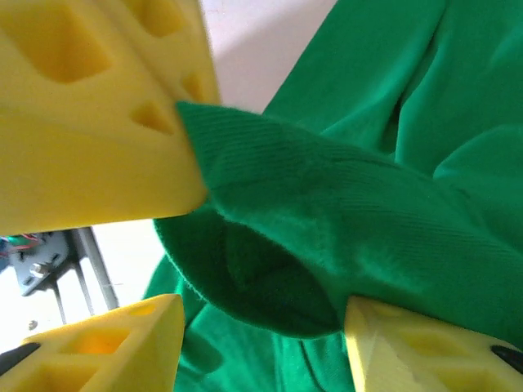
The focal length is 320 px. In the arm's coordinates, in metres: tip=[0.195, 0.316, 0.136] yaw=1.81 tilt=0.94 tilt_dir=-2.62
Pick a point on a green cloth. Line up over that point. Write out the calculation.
Green cloth: pixel (373, 184)
Spot straight below the gripper: (264, 310)
Gap right in the image: about 0.034 m
Gap up in the image: about 0.023 m
Image right, in the arm's axes = (cos(yaw), sin(yaw)) = (cos(1.81), sin(1.81)) = (-0.237, 0.972)
Image up, in the arm's axes = (-sin(yaw), cos(yaw)) = (-0.972, -0.237)
Move = gap right * image right + gap up * image up = 0.034 * (-0.237, 0.972) + 0.023 * (-0.972, -0.237) = (-0.030, 0.028) m
Goal = tip + move = (0.195, 0.316) + (-0.030, 0.028) = (0.165, 0.344) m
Distance to move = sqrt((-0.030)^2 + 0.028^2) = 0.041 m
Lined up already (within 0.02 m)? 0.041 >= 0.02, so no
